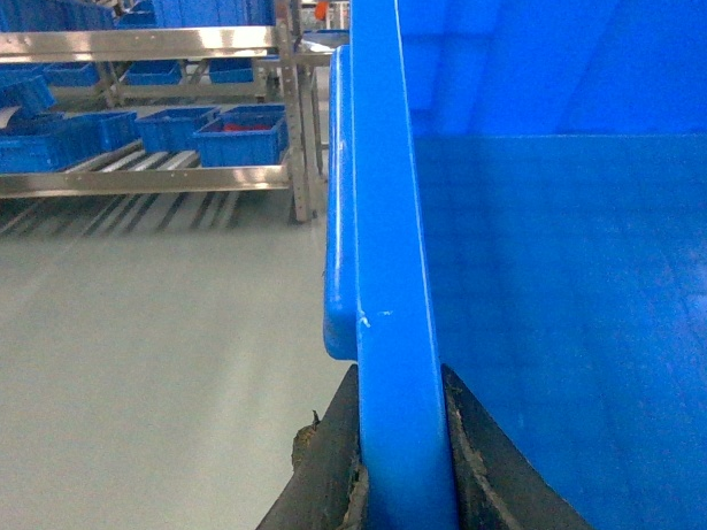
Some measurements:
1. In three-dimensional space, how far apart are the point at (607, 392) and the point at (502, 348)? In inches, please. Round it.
2 inches or so.
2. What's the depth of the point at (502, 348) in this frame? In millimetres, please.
247 millimetres from the camera.
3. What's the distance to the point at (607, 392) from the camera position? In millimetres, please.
About 233 millimetres from the camera.
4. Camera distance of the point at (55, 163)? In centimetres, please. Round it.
It's about 191 centimetres away.
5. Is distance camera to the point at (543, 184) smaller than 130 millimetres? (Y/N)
N
